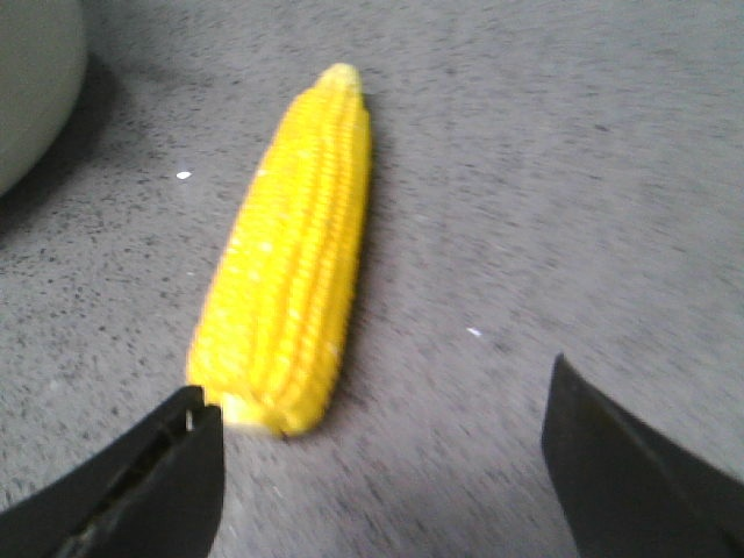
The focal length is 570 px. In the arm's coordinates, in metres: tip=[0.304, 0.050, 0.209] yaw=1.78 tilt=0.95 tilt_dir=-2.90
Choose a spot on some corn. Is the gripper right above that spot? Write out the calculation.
Corn: pixel (267, 345)
Spot straight below the gripper: (400, 519)
Gap right in the picture ~ -0.040 m
Gap up in the picture ~ 0.046 m
Picture right, in the arm's axes = (cos(yaw), sin(yaw)) = (cos(1.78), sin(1.78)) = (-0.208, 0.978)
Picture up, in the arm's axes = (-sin(yaw), cos(yaw)) = (-0.978, -0.208)
Move = gap right * picture right + gap up * picture up = -0.040 * (-0.208, 0.978) + 0.046 * (-0.978, -0.208) = (-0.037, -0.049) m
Target = tip + move = (0.304, 0.050) + (-0.037, -0.049) = (0.267, 0.001) m
Length of the move = sqrt((-0.037)**2 + (-0.049)**2) = 0.061 m
Lined up (within 0.02 m)? 0.061 >= 0.02, so no
